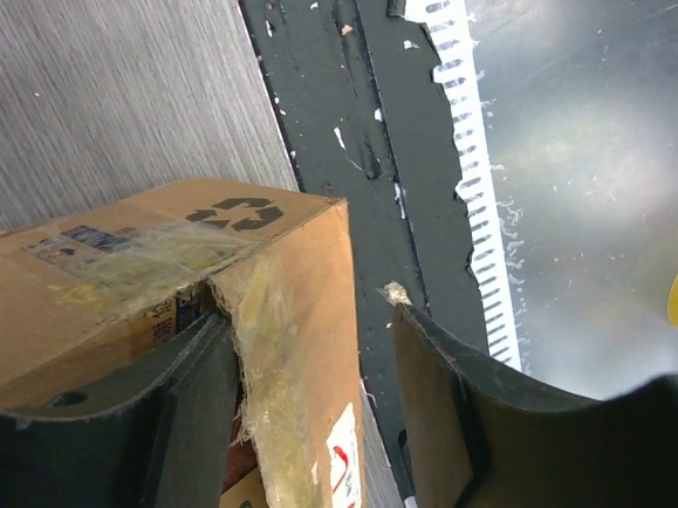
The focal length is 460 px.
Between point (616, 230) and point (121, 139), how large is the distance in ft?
1.179

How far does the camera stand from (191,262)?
5.49 inches

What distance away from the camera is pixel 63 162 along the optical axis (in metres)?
0.225

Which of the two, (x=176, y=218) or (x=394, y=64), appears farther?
(x=394, y=64)

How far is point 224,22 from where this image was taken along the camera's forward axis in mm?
232

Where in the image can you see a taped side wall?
(303,356)

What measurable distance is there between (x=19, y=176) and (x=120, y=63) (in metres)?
0.074

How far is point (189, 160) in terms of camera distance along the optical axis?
24.6cm

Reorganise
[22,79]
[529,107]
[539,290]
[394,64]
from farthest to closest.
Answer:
1. [539,290]
2. [529,107]
3. [394,64]
4. [22,79]

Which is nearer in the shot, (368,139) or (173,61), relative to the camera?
(173,61)

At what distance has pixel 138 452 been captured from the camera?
0.208ft

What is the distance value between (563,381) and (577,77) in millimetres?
249

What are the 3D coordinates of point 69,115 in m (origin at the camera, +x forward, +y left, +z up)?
(0.220, 0.132, 0.068)

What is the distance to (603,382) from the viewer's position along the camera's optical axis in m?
0.421

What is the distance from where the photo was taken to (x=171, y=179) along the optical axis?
0.246m

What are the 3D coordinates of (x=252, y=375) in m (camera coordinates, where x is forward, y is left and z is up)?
(0.141, 0.027, -0.037)

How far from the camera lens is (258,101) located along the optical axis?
0.249 metres

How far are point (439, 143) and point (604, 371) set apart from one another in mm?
280
